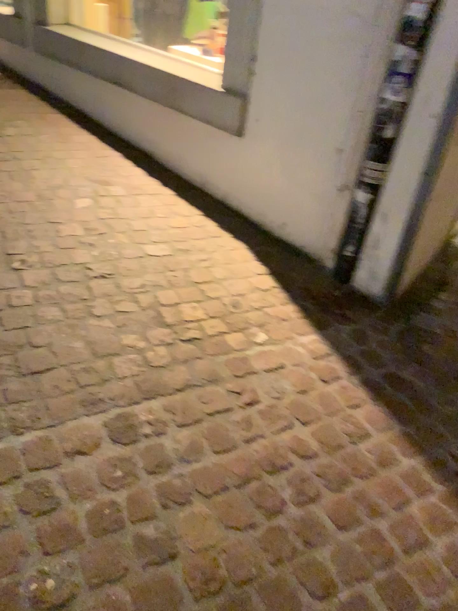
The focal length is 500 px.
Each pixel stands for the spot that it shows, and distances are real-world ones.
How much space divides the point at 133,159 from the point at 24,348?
165 cm

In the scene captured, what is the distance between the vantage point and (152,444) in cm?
143

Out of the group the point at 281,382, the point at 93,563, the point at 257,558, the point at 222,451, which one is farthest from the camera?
the point at 281,382

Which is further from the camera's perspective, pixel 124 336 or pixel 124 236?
pixel 124 236

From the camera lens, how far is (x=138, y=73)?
2771 mm

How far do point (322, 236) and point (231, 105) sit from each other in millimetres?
766

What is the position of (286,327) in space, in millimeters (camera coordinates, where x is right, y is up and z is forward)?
(231, -111, 2006)

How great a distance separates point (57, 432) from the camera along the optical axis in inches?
55.2

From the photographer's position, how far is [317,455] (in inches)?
59.4

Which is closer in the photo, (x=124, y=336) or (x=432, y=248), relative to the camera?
(x=124, y=336)

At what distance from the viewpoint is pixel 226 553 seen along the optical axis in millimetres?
1226

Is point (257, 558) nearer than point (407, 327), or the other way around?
point (257, 558)

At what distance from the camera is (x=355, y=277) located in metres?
2.28

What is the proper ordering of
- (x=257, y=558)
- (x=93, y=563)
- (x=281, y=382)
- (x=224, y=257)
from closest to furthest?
(x=93, y=563), (x=257, y=558), (x=281, y=382), (x=224, y=257)

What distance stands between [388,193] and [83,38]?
2.32m

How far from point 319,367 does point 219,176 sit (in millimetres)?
1249

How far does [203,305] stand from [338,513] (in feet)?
3.09

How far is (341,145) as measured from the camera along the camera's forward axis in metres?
2.11

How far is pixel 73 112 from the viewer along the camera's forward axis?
10.9ft

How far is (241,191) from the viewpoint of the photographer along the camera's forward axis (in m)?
2.57

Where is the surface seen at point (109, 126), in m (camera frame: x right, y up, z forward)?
(-0.73, 1.06, 3.12)

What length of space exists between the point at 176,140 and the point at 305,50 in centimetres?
93

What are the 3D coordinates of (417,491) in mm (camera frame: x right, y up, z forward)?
(552, -562, 1471)
